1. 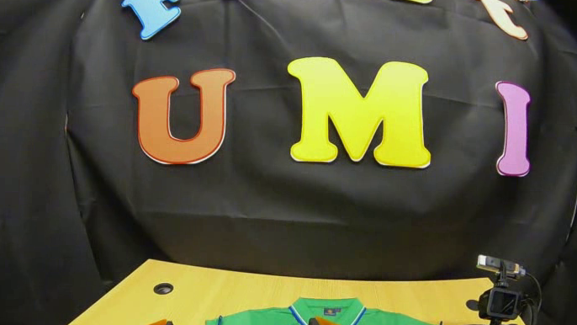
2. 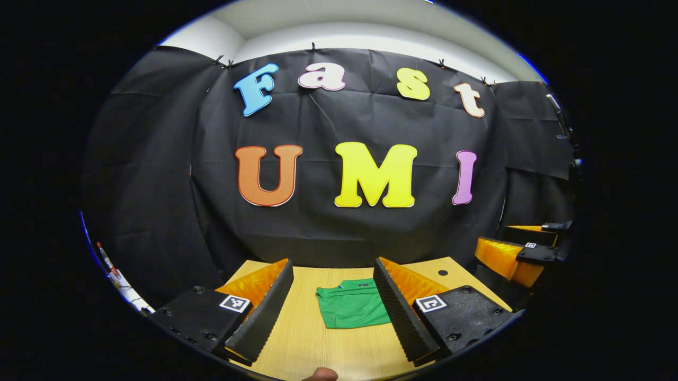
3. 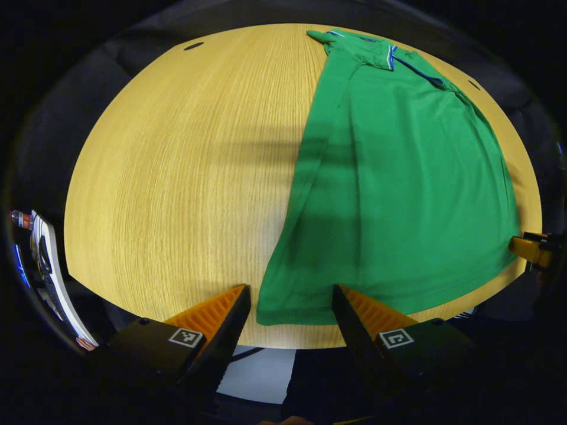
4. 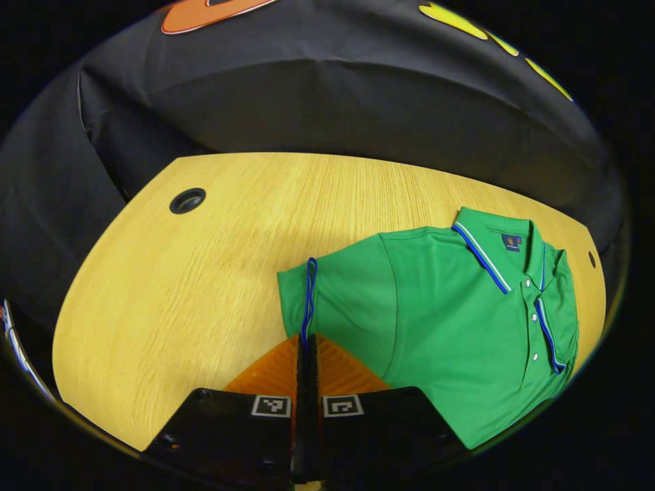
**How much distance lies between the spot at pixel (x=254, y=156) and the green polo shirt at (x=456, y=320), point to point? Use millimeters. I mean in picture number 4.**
349 millimeters

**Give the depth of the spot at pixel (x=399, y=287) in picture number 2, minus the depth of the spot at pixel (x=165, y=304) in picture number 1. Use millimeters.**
-386 millimeters

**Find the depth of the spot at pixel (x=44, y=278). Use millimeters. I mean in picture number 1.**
479 millimeters

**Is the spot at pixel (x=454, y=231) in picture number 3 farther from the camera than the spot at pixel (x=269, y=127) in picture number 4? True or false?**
False

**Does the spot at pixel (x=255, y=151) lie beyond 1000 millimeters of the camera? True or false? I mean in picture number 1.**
False

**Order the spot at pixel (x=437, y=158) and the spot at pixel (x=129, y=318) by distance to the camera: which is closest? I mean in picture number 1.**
The spot at pixel (x=129, y=318)

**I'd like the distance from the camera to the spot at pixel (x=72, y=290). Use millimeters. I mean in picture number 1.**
561 millimeters

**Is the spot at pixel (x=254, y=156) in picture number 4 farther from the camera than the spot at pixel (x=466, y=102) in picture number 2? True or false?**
False

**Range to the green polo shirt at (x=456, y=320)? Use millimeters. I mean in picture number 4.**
145 millimeters

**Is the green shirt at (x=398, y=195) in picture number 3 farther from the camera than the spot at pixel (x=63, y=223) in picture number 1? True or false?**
False

